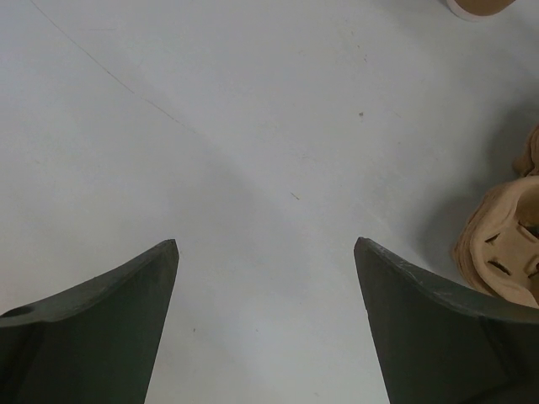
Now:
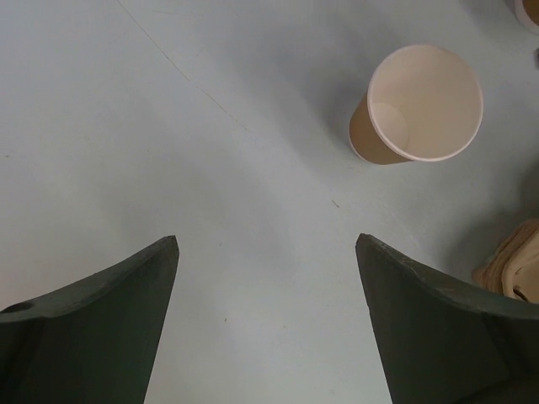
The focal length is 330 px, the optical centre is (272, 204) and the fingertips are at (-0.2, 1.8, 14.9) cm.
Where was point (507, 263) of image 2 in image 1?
[474, 232]
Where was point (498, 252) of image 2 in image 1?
[467, 223]
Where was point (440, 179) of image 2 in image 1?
[402, 158]
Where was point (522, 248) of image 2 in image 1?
[487, 215]
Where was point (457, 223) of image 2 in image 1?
[426, 200]
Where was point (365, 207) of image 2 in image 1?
[328, 196]
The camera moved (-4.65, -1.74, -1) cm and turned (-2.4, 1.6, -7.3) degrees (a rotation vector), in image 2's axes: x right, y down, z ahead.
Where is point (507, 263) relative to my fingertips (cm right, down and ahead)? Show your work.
Same point in image 1: (474, 232)
Lens distortion: small
With the camera's turn undone = (474, 232) rotated by (2.4, -1.6, 7.3) degrees = (457, 242)
Disparity in x = 457 - 507 = -50 px
Pixels from centre = 457 - 272 = 185 px
Depth = (focal length * move right - pixels from centre * move ahead) / disparity = (330 * (-4.65) - 185 * (-1)) / (-50) = (-1534.5 - (-185)) / (-50) = -1349.5 / (-50) = 27.0 cm
Right of the camera ~ 19.4 cm
Down from the camera ~ 4.8 cm
Offset = (right, down, depth) - fingertips = (19.4, 4.8, 27.0) - (-0.2, 1.8, 14.9) = (19.6, 3.0, 12.1) cm
Would the fingertips close on that exact spot? no
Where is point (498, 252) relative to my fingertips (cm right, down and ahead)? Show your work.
Same point in image 1: (467, 223)
Lens distortion: small
With the camera's turn undone = (467, 223) rotated by (2.4, -1.6, 7.3) degrees = (451, 233)
Disparity in x = 451 - 498 = -47 px
Pixels from centre = 451 - 272 = 179 px
Depth = (focal length * move right - pixels from centre * move ahead) / disparity = (330 * (-4.65) - 179 * (-1)) / (-47) = (-1534.5 - (-179)) / (-47) = -1355.5 / (-47) = 28.8 cm
Right of the camera ~ 20.0 cm
Down from the camera ~ 4.2 cm
Offset = (right, down, depth) - fingertips = (20.0, 4.2, 28.8) - (-0.2, 1.8, 14.9) = (20.2, 2.4, 13.9) cm
Would the fingertips close on that exact spot? no
